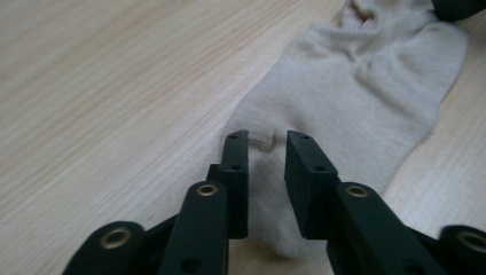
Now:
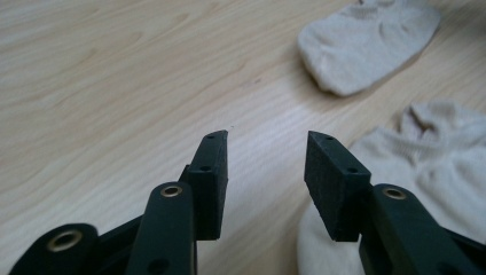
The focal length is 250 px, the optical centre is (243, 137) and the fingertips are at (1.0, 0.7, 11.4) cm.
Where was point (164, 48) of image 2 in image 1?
out of view
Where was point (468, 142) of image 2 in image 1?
[411, 29]
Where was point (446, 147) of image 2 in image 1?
[387, 36]
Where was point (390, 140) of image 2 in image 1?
[326, 36]
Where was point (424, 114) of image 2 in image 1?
[365, 2]
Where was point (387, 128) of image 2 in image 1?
[323, 24]
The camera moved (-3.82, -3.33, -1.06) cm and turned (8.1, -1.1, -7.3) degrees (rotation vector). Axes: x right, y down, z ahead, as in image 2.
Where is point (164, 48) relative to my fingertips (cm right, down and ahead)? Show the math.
Same point in image 1: out of view, so can't triangulate
Estimated depth ~ 21.9 cm
Right of the camera = (x - centre x) * depth / focal length = (164 - 243) * 21.9 / 250 = -6.9 cm
Down from the camera = (y - centre y) * depth / focal length = (48 - 137) * 21.9 / 250 = -7.8 cm
Offset = (right, down, depth) - fingertips = (-6.9, -7.8, 21.9) - (1.0, 0.7, 11.4) = (-7.9, -8.5, 10.5) cm
Between the fingers? no
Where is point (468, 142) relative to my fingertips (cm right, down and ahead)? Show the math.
Same point in image 1: (411, 29)
Lens distortion: small
Without the rotation = (411, 29) rotated by (-8.1, 1.1, 7.3) degrees = (420, 89)
Shift in y = 89 - 142 = -53 px
Pixels from centre = 89 - 137 = -48 px
Depth = (focal length * move down - pixels from centre * move ahead) / shift = (250 * (-3.33) - (-48) * (-1.06)) / (-53) = (-832.5 - 50.88) / (-53) = -883.38 / (-53) = 16.7 cm
Right of the camera ~ 15.2 cm
Down from the camera ~ 0.3 cm
Offset = (right, down, depth) - fingertips = (15.2, 0.3, 16.7) - (1.0, 0.7, 11.4) = (14.2, -0.4, 5.3) cm
Between the fingers? no
